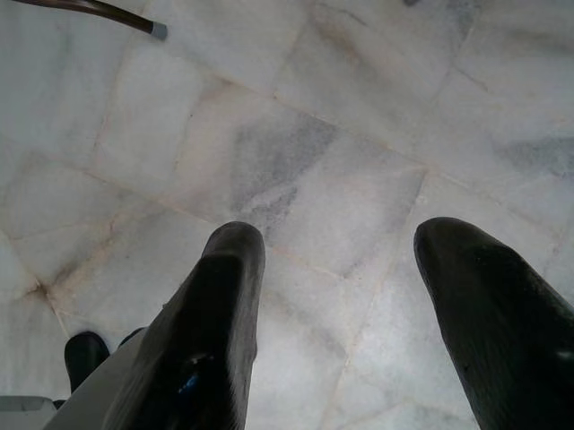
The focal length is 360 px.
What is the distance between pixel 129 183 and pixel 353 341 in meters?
0.505

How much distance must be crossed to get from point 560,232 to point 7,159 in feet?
3.442

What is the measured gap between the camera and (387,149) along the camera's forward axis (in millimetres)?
702

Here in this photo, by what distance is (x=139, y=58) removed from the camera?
2.222 ft

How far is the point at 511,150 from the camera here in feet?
2.319

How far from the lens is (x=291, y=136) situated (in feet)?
2.224

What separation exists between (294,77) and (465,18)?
14.68 inches

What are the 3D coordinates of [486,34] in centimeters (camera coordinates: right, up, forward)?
(40.2, 36.0, 73.5)

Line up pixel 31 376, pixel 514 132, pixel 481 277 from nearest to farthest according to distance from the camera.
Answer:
pixel 481 277 < pixel 31 376 < pixel 514 132

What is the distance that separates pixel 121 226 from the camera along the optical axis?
65.8 cm

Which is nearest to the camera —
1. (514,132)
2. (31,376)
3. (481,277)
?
(481,277)

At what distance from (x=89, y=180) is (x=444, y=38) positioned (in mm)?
743

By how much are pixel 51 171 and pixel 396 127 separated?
0.655m

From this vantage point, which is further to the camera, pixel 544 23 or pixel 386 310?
pixel 544 23

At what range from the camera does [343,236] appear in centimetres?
67.0

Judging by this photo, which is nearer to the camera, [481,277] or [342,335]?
[481,277]

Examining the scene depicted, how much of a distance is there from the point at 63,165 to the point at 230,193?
31.1cm

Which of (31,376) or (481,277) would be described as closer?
(481,277)

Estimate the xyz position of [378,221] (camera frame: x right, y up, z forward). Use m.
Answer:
(0.165, -0.021, 0.674)

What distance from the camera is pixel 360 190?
67.6 centimetres

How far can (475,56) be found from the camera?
729mm

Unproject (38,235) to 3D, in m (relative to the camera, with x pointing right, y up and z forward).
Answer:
(-0.457, -0.045, 0.650)

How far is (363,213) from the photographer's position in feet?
2.210
